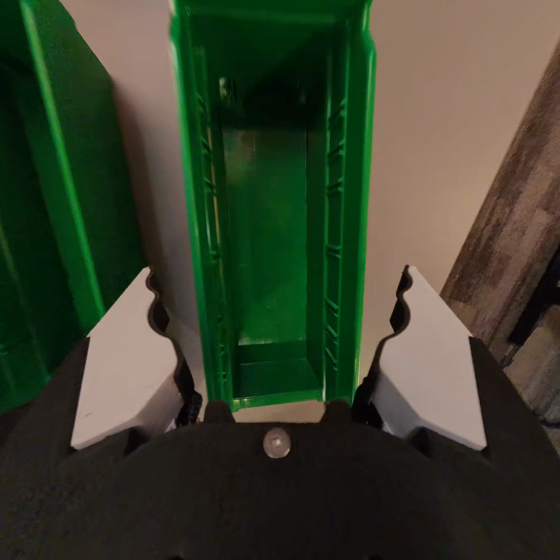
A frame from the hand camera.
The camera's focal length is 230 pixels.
So how far away from us is the long green bin @ (272,212) in this picture?
23.8 cm

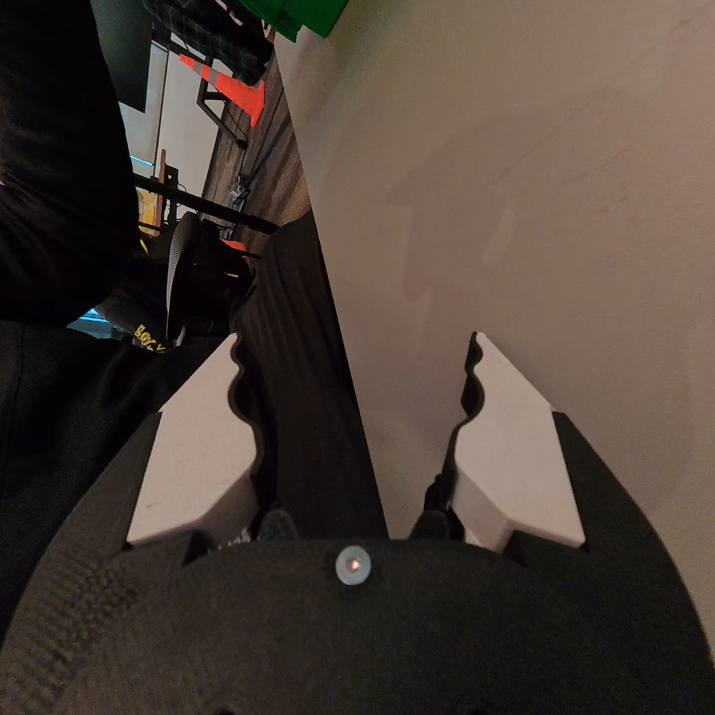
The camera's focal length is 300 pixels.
So how far away from us is the wooden floor @ (271,162) in this picture?
261.1 cm

